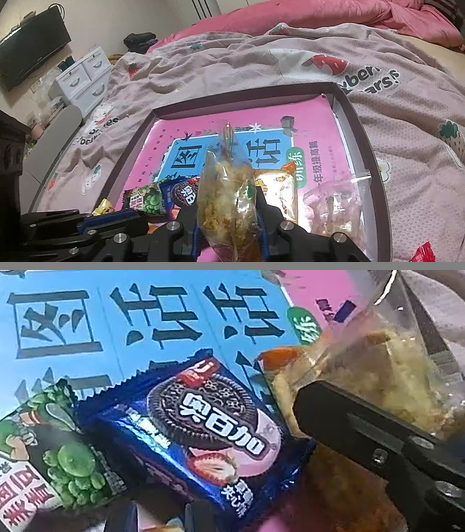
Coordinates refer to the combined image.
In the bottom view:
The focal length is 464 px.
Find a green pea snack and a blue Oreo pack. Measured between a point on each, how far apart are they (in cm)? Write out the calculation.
Green pea snack: at (20, 470), depth ≈ 13.9 cm
Blue Oreo pack: at (199, 442), depth ≈ 15.6 cm
Gap across the image ≈ 5.7 cm
Depth gap = 15.6 - 13.9 = 1.7 cm
Distance = √(gap across the image² + depth gap²) = √(5.7² + 1.7²) = 5.9 cm
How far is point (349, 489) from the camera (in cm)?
17.1
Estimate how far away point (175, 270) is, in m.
0.238
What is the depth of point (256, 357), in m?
0.221
